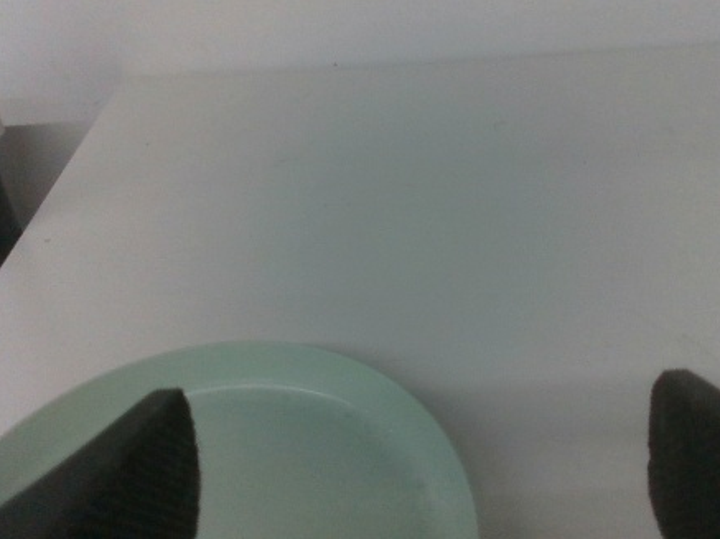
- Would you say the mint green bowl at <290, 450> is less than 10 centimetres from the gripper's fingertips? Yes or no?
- No.
